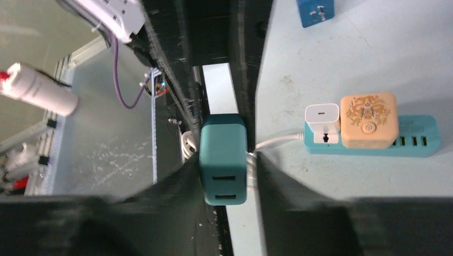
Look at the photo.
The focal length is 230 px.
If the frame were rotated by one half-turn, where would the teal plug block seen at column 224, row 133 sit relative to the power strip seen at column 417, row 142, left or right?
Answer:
Right.
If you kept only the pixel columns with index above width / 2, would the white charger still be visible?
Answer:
Yes.
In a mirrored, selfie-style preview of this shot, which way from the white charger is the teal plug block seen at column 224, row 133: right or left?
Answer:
Right.
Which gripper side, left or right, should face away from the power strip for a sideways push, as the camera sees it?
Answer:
Left.
